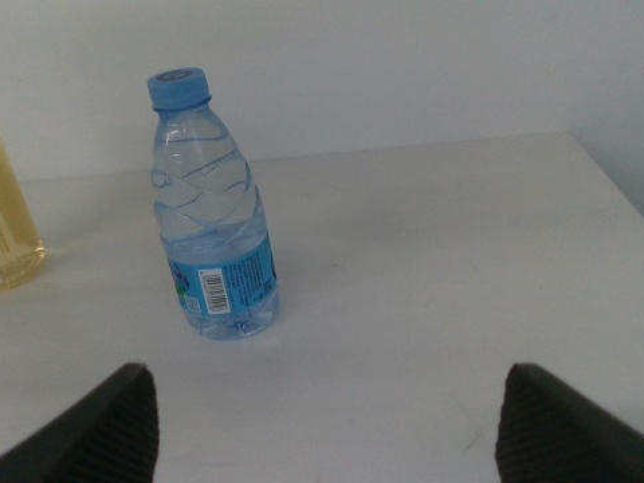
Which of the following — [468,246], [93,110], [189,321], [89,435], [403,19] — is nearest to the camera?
[89,435]

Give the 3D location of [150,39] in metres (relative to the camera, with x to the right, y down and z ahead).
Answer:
(-0.166, -0.195, 0.584)

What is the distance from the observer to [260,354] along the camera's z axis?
37.6 centimetres

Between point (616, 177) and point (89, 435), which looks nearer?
point (89, 435)

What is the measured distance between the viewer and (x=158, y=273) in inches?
18.65

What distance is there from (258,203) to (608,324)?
22.1 cm

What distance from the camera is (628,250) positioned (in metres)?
0.44

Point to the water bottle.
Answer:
(215,230)

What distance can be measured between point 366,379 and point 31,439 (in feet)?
0.91

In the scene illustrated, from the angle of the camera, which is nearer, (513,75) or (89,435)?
(89,435)

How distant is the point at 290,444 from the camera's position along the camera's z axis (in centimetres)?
31.4

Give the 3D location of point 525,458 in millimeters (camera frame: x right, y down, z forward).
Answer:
(35, 38, 107)

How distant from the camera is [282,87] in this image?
61.0cm

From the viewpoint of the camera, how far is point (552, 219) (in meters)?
0.48

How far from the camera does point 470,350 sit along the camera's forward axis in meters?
0.36

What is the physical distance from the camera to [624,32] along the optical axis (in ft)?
1.90

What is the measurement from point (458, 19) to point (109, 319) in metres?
0.41

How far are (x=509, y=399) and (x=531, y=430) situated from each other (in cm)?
1.0
